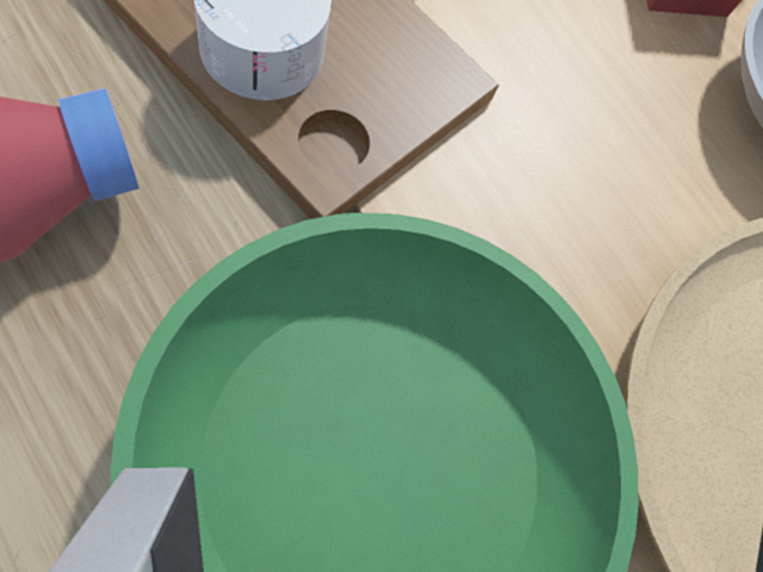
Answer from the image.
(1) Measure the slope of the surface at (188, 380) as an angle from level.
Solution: 49 degrees.
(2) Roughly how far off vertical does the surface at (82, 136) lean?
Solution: 71 degrees.
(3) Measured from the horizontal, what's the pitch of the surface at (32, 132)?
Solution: 25 degrees.
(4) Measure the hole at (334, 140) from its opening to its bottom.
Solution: 0.7 cm.
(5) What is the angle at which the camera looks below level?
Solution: 67 degrees.
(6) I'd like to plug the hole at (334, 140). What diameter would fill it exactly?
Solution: 2.4 cm.
